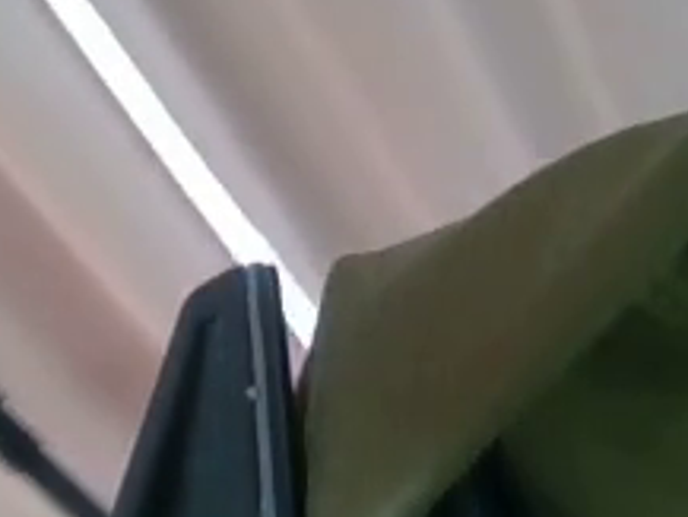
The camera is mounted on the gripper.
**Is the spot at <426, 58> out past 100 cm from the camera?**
No

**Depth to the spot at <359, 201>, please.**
Roughly 78.2 cm

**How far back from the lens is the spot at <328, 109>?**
Roughly 73.6 cm

